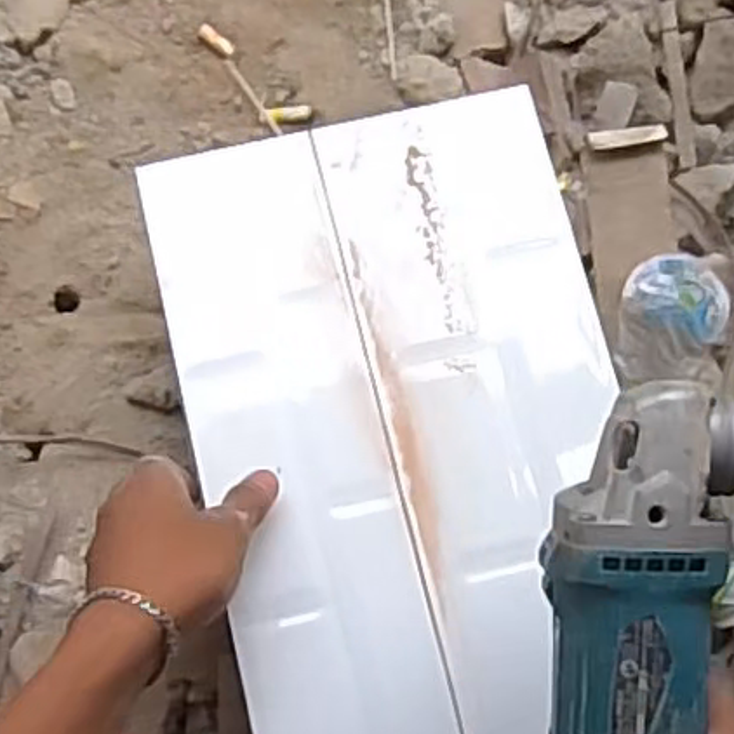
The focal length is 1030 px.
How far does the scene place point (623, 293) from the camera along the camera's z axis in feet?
2.339

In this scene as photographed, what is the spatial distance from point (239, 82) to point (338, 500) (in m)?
0.352

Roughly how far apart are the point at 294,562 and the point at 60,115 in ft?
1.260

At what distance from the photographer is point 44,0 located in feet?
2.573

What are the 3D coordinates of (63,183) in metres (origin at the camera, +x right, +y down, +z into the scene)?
(-0.212, -0.125, 0.744)

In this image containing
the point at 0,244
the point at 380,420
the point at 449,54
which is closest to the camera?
the point at 380,420

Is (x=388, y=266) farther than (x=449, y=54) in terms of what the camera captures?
No

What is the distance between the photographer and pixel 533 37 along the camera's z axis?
0.777 metres

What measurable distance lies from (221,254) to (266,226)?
0.033 meters

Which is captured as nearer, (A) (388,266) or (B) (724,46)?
(A) (388,266)

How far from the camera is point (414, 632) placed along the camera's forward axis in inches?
22.13

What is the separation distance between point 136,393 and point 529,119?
308 mm

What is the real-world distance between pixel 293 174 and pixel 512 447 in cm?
21.7

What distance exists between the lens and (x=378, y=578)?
1.881 ft

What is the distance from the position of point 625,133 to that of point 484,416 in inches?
9.94

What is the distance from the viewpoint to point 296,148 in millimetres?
660

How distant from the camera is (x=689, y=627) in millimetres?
385

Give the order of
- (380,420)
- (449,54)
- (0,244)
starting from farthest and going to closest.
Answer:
(449,54) > (0,244) > (380,420)

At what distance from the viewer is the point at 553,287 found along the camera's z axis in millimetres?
623

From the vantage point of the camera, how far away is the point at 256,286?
635 mm

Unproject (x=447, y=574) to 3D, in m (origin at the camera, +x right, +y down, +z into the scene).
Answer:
(0.046, 0.118, 0.571)

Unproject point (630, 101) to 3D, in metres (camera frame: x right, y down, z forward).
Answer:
(0.187, -0.184, 0.759)
